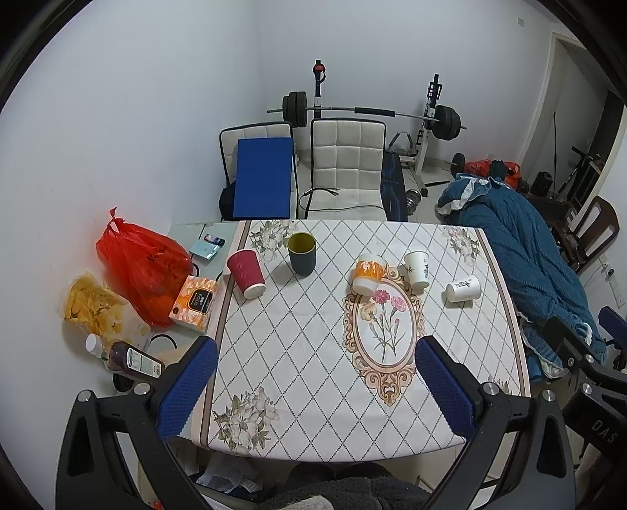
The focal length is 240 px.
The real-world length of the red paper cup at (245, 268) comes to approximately 128 mm.
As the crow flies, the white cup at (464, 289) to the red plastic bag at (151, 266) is 811 mm.
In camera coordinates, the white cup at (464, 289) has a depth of 541 mm.
